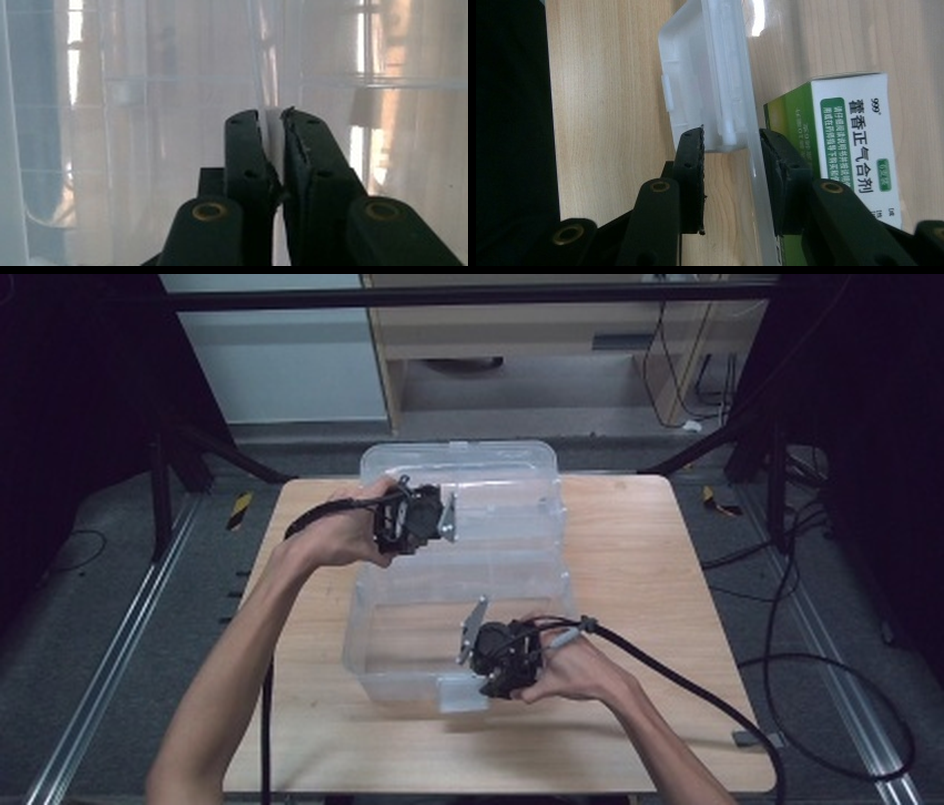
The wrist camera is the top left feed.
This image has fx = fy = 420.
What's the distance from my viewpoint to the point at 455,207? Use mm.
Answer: 264 millimetres
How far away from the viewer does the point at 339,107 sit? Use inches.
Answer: 11.3 inches
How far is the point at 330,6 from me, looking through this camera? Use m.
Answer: 0.275 metres
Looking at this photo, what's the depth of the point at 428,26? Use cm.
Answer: 25.1 centimetres
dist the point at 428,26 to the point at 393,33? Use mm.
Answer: 20 millimetres
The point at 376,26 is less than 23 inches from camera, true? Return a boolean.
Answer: true
